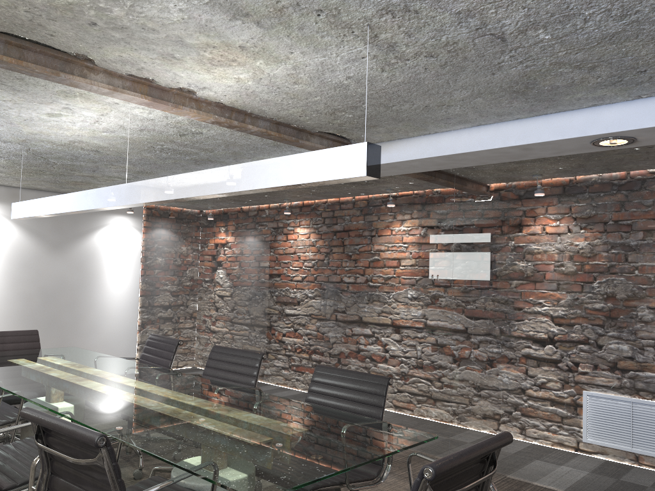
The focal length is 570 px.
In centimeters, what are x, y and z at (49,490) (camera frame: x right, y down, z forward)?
(-93, 82, 191)

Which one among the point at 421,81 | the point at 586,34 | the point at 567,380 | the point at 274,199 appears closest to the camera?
the point at 586,34

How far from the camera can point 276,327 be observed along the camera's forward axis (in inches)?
213

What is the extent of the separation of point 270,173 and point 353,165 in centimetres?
41

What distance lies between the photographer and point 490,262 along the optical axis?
3.99 m

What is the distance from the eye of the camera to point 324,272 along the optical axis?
505cm

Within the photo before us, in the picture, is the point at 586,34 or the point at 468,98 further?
the point at 468,98

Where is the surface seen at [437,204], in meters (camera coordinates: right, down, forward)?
(0.83, -0.31, 4.31)

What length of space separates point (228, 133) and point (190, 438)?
6.53 ft

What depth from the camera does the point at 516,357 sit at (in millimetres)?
3822

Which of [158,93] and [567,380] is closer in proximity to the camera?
[158,93]

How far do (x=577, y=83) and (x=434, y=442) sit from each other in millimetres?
2808

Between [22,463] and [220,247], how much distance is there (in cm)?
373

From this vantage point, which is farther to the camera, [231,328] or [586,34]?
[231,328]

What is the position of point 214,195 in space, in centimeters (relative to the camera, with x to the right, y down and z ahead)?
(-48, -21, 244)

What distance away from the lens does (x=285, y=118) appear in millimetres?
3091

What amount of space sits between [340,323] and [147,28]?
3.31 m

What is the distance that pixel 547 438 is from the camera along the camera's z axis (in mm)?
3647

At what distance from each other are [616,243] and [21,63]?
326cm

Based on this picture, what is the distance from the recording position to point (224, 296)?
19.6ft

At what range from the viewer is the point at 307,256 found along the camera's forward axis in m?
5.20

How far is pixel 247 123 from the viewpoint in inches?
119

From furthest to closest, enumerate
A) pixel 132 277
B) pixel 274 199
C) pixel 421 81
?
pixel 132 277, pixel 274 199, pixel 421 81
